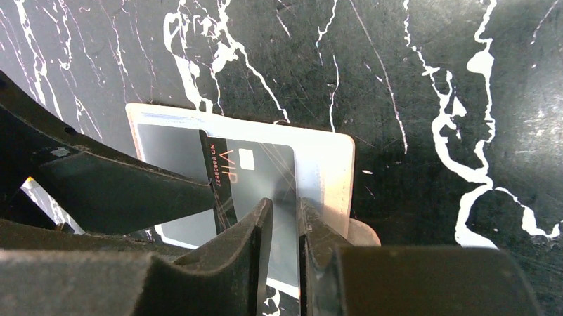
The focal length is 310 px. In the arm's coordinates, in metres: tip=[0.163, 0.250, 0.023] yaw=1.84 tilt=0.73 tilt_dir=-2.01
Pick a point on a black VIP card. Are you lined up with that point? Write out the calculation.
Black VIP card: pixel (243, 176)
Where the gripper would land if lowered vertically: (289, 199)
Offset right in the image: about -0.028 m
Offset up in the image: about 0.006 m
Image right, in the arm's axes = (cos(yaw), sin(yaw)) = (cos(1.84), sin(1.84)) = (-0.266, 0.964)
Image up, in the arm's axes = (-sin(yaw), cos(yaw)) = (-0.964, -0.266)
Move = offset right * image right + offset up * image up = -0.028 * (-0.266, 0.964) + 0.006 * (-0.964, -0.266) = (0.002, -0.029) m
Target = tip + move = (0.163, 0.250) + (0.002, -0.029) = (0.165, 0.221) m
Distance to move = sqrt(0.002^2 + (-0.029)^2) = 0.029 m
Lined up (within 0.02 m)? 0.029 >= 0.02, so no
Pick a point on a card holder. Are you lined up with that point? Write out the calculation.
Card holder: pixel (331, 173)
Where the gripper would land if lowered vertically: (289, 199)
Offset right in the image: about 0.022 m
Offset up in the image: about 0.019 m
Image right, in the arm's axes = (cos(yaw), sin(yaw)) = (cos(1.84), sin(1.84)) = (-0.266, 0.964)
Image up, in the arm's axes = (-sin(yaw), cos(yaw)) = (-0.964, -0.266)
Move = offset right * image right + offset up * image up = 0.022 * (-0.266, 0.964) + 0.019 * (-0.964, -0.266) = (-0.024, 0.016) m
Target = tip + move = (0.163, 0.250) + (-0.024, 0.016) = (0.139, 0.266) m
Distance to move = sqrt((-0.024)^2 + 0.016^2) = 0.029 m
Lined up (within 0.02 m)? 0.029 >= 0.02, so no
